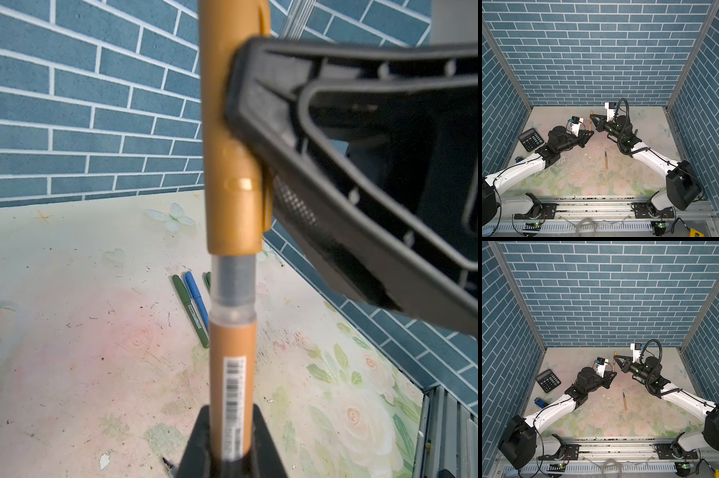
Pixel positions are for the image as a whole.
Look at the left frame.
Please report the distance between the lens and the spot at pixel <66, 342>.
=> 32 cm
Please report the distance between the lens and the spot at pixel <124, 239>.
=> 50 cm
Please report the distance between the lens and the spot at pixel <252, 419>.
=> 7 cm
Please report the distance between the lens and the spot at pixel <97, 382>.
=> 30 cm
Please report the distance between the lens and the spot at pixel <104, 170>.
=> 53 cm
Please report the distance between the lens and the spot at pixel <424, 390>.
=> 62 cm
